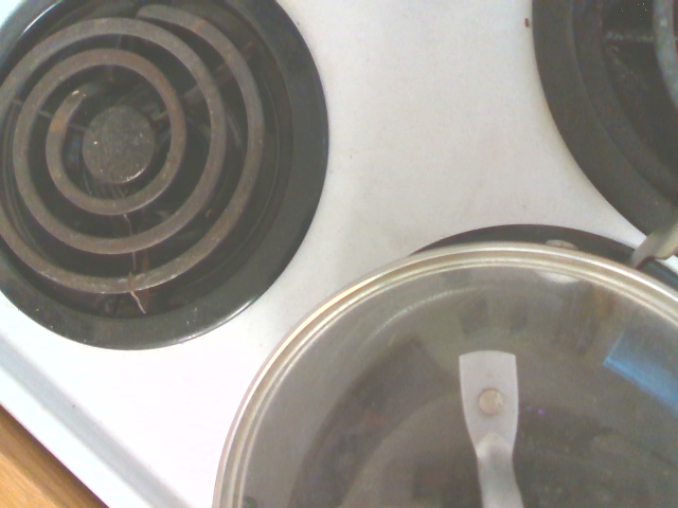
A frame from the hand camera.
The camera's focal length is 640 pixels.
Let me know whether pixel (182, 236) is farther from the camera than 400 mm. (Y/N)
N
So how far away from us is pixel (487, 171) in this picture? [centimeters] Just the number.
26.7
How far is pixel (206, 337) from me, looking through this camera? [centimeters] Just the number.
28.2
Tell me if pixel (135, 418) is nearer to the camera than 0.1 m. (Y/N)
N
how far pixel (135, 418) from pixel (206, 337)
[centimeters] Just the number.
4.8
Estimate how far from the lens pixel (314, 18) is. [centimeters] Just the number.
28.1
